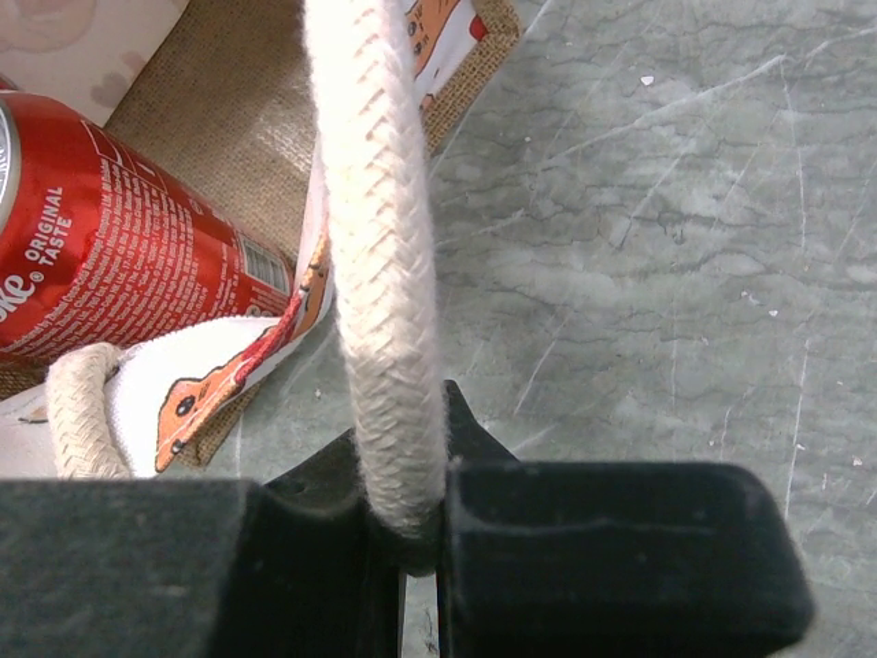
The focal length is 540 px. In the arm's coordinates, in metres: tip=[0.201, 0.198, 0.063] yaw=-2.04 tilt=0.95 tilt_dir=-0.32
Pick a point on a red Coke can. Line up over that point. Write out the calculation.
Red Coke can: at (117, 257)
Where the gripper would land: (470, 377)
Error right in the picture: about -0.066 m
Error up in the picture: about 0.031 m
Picture right, in the arm's axes = (cos(yaw), sin(yaw)) = (cos(-2.04), sin(-2.04)) = (-0.452, -0.892)
Picture up, in the arm's axes = (-sin(yaw), cos(yaw)) = (0.892, -0.452)
Move = error right * picture right + error up * picture up = -0.066 * (-0.452, -0.892) + 0.031 * (0.892, -0.452) = (0.057, 0.045) m
Target = tip + move = (0.201, 0.198) + (0.057, 0.045) = (0.258, 0.243) m
Distance to move = sqrt(0.057^2 + 0.045^2) = 0.073 m
Lined up already (within 0.02 m)? 0.073 >= 0.02, so no
